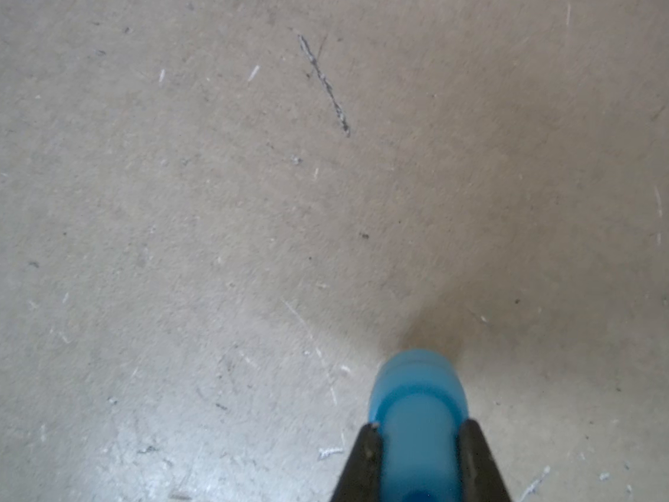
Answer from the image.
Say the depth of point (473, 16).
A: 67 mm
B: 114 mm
B
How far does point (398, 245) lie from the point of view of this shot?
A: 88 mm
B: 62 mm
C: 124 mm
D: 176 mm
C
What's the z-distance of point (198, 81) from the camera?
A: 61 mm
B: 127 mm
B
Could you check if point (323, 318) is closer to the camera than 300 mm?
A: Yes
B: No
A
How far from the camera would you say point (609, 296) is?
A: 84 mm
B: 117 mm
B
